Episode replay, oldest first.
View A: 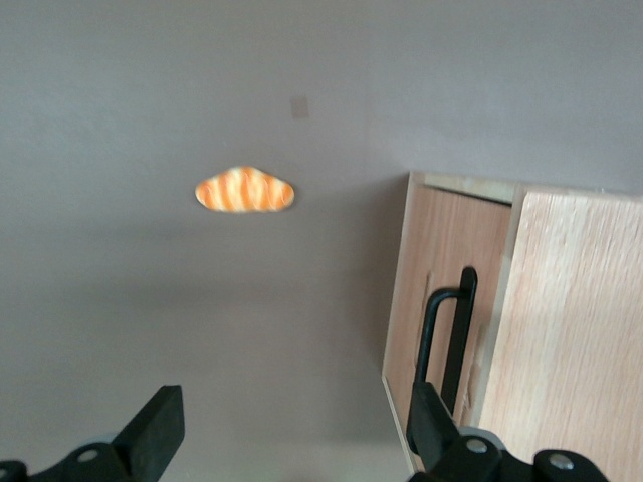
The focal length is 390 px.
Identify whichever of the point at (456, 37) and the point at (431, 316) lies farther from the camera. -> point at (456, 37)
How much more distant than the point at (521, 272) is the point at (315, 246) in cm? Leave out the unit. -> 33.1
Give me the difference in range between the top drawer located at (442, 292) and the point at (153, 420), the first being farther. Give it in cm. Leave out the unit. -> 21.6
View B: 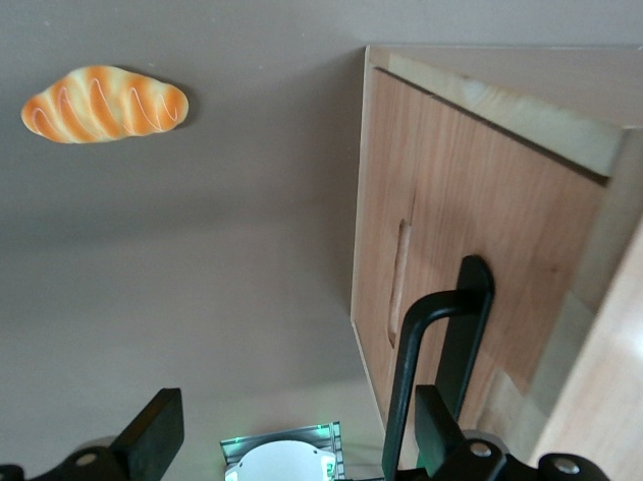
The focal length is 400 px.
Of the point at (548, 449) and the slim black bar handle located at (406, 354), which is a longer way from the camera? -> slim black bar handle located at (406, 354)
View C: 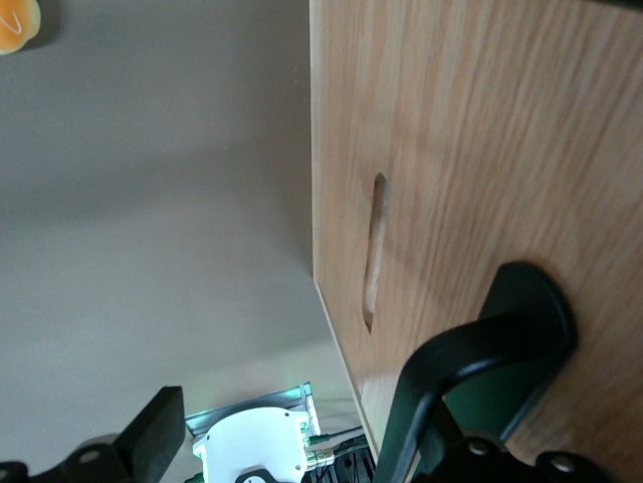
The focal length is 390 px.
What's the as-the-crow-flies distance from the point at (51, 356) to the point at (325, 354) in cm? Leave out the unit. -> 34.0
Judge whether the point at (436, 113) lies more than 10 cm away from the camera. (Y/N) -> Y
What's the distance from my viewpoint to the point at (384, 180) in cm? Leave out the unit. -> 20.6
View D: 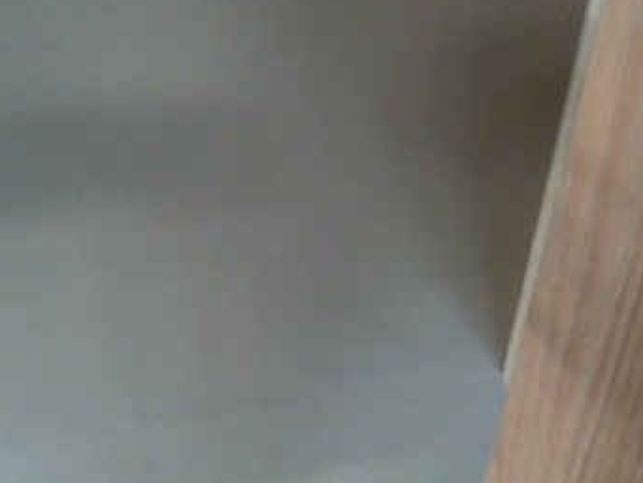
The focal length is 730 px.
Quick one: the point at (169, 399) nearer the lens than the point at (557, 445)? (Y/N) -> N
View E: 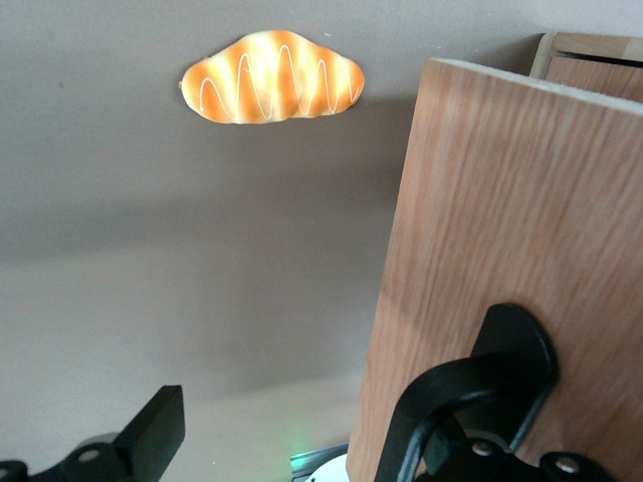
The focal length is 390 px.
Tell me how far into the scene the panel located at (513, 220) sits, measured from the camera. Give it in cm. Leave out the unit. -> 13.6
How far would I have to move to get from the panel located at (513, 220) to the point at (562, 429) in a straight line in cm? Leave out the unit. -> 6.9
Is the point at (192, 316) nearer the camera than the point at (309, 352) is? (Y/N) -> Y
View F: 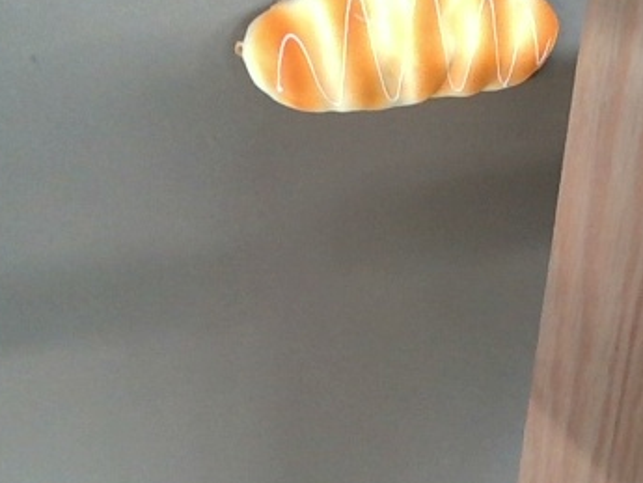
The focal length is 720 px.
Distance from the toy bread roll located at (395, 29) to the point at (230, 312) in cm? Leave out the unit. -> 16.3
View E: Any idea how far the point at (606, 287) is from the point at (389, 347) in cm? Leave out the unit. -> 13.7
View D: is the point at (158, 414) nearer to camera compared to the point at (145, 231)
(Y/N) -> N
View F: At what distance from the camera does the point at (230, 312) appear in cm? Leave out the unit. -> 37.4
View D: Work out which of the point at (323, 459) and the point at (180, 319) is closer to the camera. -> point at (180, 319)
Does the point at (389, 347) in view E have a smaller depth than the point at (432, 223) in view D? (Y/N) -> Y
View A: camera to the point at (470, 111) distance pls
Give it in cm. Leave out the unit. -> 56.1
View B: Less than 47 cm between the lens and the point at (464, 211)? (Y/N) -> Y
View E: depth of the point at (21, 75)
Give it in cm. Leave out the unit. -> 26.4
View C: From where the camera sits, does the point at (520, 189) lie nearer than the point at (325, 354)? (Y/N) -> Y
